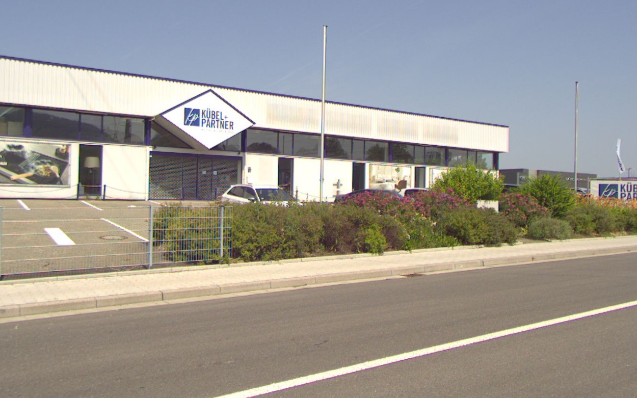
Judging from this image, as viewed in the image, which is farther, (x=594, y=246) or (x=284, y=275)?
(x=594, y=246)

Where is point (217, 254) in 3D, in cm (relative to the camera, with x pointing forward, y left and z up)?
(983, 201, -105)

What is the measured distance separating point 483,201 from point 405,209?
15.0 ft

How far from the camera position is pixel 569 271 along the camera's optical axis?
36.1 ft

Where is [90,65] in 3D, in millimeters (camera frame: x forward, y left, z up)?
(24338, 11592, 6526)

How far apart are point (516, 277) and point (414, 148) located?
35.6 m

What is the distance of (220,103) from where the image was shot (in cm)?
2761

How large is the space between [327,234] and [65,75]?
18.4m

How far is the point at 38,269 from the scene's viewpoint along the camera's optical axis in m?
8.45

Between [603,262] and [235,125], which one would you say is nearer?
[603,262]

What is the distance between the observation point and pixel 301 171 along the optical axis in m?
32.8

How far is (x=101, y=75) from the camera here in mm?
24686

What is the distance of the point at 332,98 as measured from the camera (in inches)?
1315

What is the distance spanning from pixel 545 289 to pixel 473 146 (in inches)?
1411

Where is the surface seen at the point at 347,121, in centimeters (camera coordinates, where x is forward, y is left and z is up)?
(3427, -193, 508)

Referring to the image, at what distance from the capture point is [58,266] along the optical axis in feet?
28.1

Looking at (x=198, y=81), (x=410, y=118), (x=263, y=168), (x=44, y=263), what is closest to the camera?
(x=44, y=263)

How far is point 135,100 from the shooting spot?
2578 centimetres

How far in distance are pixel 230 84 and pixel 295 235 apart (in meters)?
19.9

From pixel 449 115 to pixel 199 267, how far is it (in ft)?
112

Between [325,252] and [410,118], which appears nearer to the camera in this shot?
[325,252]

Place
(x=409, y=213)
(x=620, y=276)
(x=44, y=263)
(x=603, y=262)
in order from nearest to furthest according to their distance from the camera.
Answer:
(x=44, y=263) < (x=620, y=276) < (x=603, y=262) < (x=409, y=213)

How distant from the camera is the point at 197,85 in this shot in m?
27.9
